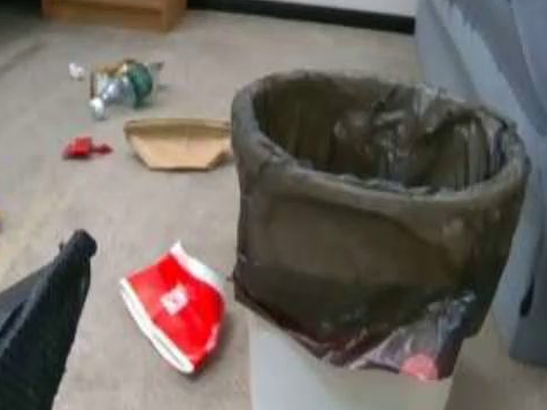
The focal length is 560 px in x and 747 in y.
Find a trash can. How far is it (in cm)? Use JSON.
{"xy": [382, 190], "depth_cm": 38.3}
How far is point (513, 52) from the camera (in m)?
0.70
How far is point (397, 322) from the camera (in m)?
0.41
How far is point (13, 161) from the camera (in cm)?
99.8
